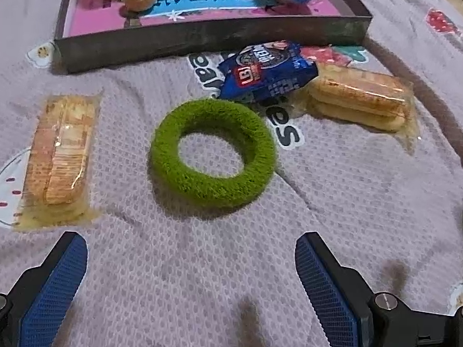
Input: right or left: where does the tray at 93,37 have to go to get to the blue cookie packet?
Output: right
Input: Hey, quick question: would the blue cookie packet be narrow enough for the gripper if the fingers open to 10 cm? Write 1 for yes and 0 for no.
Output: 1
